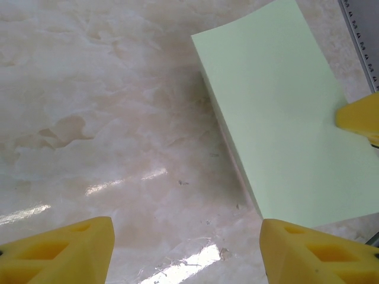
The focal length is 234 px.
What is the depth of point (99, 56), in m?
0.245
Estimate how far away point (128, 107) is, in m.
0.249
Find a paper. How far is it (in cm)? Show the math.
Location: (278, 113)
Endpoints: (245, 16), (332, 222)
Size in the image = √((332 − 245)² + (222 − 16)²) = 224 px
True size ≈ 19.3 cm
Depth = focal length × true size / size in the image = 234 × 19.3 / 224 = 20.2 cm
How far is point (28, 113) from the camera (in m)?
0.207
